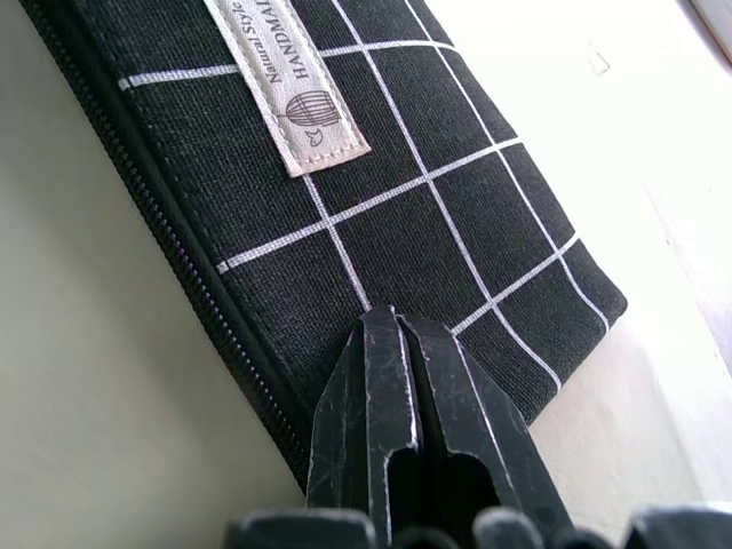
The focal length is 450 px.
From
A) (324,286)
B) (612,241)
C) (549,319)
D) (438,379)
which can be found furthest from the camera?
(612,241)

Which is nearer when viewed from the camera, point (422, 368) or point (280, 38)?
point (422, 368)

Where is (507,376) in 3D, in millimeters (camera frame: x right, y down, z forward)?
(36, 25, 110)

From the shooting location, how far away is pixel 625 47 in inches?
11.39

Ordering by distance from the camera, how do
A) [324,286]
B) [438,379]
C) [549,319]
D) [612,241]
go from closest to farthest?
[438,379] < [324,286] < [549,319] < [612,241]

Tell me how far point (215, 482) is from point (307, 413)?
0.022 m

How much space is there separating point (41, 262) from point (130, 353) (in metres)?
0.024

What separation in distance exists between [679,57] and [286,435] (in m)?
0.418

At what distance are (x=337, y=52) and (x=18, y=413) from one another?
0.102 meters

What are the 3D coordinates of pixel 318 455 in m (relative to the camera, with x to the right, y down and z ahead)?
(-0.006, 0.025, 0.061)

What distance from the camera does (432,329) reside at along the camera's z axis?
88mm

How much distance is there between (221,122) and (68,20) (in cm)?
3.4

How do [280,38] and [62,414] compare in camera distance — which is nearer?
[62,414]

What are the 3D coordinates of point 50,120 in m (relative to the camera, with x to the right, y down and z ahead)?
(-0.066, -0.033, 0.095)

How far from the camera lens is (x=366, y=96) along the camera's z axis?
0.115m

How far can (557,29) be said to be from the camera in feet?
0.802

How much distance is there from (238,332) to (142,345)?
20 millimetres

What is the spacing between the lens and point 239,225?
0.287 ft

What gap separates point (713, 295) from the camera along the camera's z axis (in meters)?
0.210

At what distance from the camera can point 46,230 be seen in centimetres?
8.6

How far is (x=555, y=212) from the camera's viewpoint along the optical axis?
142 mm

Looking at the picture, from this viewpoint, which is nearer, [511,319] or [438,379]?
[438,379]

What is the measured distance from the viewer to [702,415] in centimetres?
16.6
